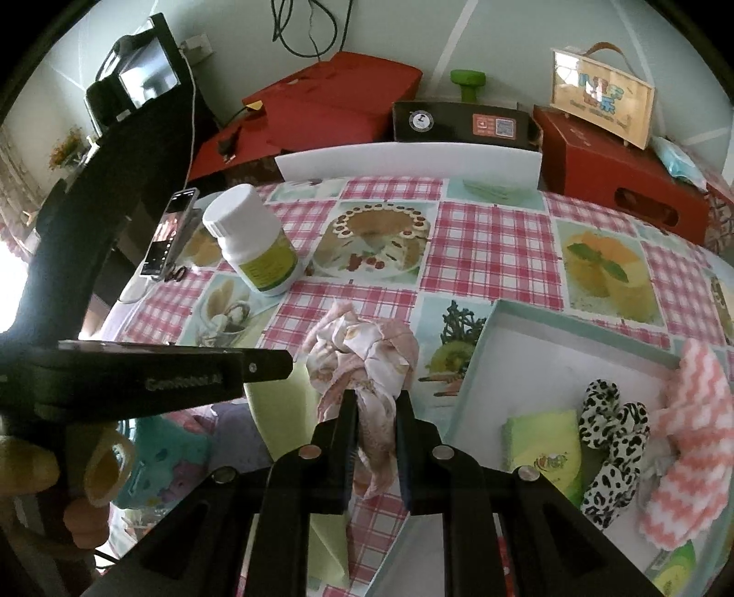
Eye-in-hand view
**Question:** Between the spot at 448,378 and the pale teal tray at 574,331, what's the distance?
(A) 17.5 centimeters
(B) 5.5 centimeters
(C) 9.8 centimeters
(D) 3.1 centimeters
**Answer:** C

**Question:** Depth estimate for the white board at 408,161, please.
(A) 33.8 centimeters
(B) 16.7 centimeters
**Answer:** A

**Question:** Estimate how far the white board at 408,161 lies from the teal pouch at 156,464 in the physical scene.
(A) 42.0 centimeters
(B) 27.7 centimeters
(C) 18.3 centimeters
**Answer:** A

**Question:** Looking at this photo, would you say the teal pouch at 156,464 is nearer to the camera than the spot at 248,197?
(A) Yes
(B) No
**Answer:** A

